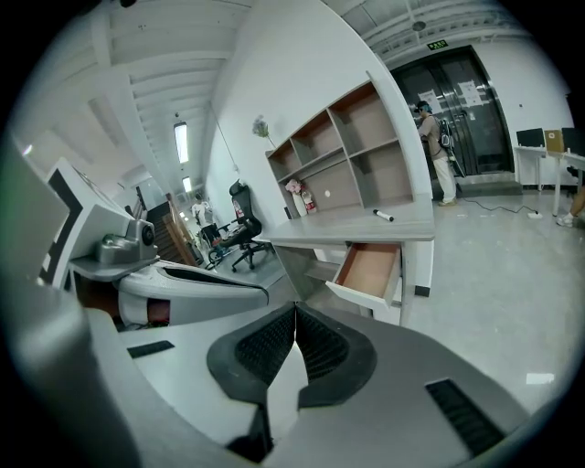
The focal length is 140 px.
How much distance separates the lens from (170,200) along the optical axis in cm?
333.3

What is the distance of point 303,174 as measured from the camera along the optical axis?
3.231 ft

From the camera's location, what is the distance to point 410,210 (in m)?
0.41

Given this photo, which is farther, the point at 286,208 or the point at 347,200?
the point at 286,208

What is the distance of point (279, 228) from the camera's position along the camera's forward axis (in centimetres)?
105.9

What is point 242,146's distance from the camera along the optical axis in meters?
1.44

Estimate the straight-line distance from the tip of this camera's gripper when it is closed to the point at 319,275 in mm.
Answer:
982

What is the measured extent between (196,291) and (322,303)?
119.1cm

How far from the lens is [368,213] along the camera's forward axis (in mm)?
569

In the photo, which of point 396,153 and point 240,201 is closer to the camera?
point 396,153

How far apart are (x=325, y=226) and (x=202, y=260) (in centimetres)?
393.4

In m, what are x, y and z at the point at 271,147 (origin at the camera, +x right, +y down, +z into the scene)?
(-0.183, -0.714, 1.005)

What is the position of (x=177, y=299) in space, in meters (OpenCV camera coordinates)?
(-0.063, 0.035, 0.057)

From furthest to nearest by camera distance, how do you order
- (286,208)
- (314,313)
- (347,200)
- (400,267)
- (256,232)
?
(256,232) > (286,208) > (347,200) > (400,267) > (314,313)

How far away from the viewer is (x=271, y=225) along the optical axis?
1.84 m

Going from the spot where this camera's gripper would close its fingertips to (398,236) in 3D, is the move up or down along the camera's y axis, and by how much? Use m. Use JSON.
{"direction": "up", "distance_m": 0.050}

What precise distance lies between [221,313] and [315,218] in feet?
2.75

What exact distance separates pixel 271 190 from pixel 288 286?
101.1 centimetres

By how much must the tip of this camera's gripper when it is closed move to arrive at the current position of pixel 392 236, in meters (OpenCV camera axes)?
(0.277, -0.050, 0.227)

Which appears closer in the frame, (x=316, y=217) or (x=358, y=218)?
(x=358, y=218)

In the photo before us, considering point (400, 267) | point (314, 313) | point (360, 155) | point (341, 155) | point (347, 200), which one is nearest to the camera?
point (314, 313)

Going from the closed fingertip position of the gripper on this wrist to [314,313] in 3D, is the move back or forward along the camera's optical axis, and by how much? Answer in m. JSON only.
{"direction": "back", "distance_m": 0.021}

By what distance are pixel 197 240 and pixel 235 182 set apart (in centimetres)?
264.5

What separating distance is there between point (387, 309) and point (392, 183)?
611 millimetres

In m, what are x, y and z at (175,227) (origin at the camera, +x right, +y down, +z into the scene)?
(-2.138, -0.146, 2.014)

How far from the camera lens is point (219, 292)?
0.08m

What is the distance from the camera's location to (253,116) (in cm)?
106.9
